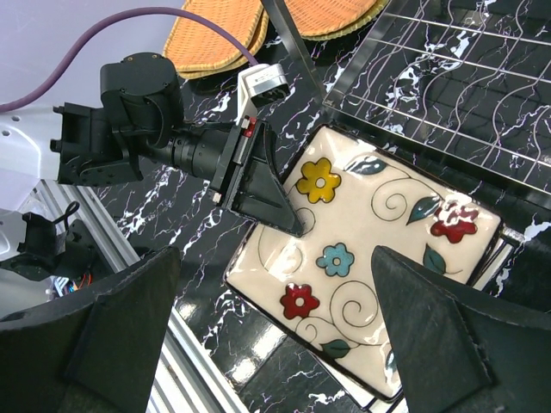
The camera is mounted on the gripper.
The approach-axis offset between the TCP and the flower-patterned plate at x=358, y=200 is 167 millimetres.
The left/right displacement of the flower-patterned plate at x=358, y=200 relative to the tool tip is 90 millimetres to the right.
